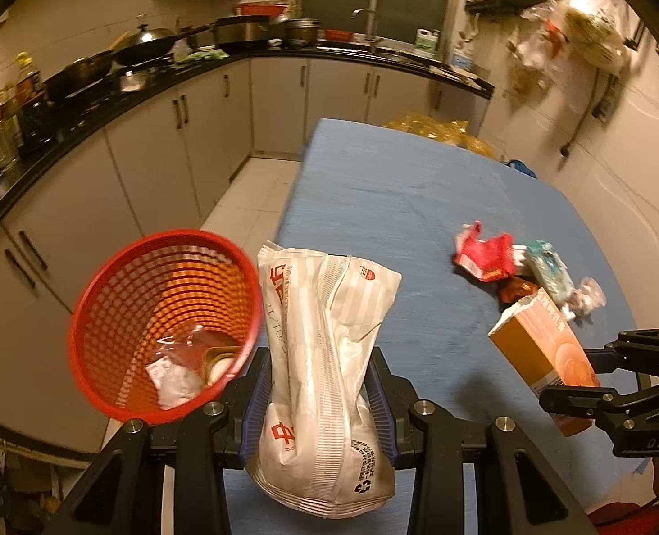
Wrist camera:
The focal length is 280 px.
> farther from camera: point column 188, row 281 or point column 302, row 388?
point column 188, row 281
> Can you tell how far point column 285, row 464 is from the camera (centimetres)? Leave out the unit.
7.4
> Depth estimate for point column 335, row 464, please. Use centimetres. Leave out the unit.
7.4
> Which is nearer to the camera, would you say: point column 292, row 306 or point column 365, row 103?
point column 292, row 306
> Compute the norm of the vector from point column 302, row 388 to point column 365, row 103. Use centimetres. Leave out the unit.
163.3
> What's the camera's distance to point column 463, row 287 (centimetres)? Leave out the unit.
26.9
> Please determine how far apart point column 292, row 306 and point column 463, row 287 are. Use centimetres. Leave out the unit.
22.5
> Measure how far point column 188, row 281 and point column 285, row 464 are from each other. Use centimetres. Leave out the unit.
27.4
